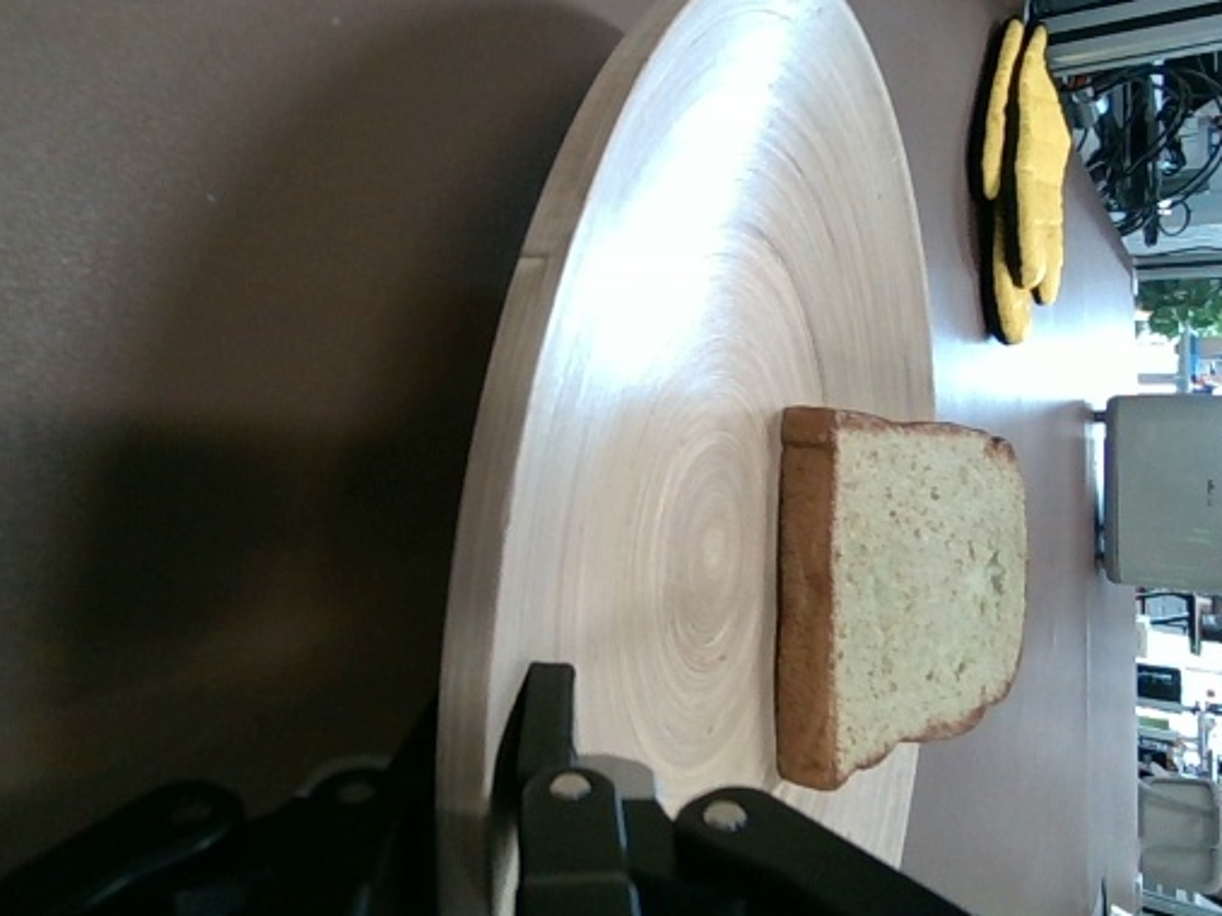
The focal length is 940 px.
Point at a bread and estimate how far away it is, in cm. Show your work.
Location: (900, 512)
Edges: (898, 742), (905, 424)
Apparent size = √((905 - 898)² + (742 - 424)²) = 318 px
True size ≈ 10.4 cm
Depth = focal length · true size / apparent size = 940 · 10.4 / 318 = 30.7 cm
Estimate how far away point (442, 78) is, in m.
0.194
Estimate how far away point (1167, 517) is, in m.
1.150
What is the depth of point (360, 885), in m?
0.092
